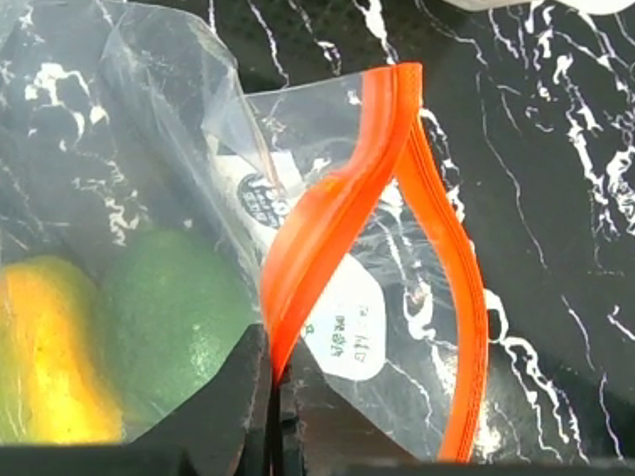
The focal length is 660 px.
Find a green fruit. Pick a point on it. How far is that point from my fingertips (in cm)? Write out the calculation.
Where the fingertips would meet: pixel (277, 345), depth ≈ 14.9 cm
Green fruit: pixel (176, 304), depth ≈ 33.7 cm
Forward = object depth - fingertip depth = 33.7 - 14.9 = 18.8 cm
Right of the fingertips ≈ -5.4 cm
Down from the fingertips ≈ 0.4 cm
Straight-line distance = √(forward² + right² + down²) = √(18.8² + (-5.4)² + 0.4²) = 19.6 cm
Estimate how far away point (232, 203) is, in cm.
35.2
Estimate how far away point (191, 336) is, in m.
0.337
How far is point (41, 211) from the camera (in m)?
0.333
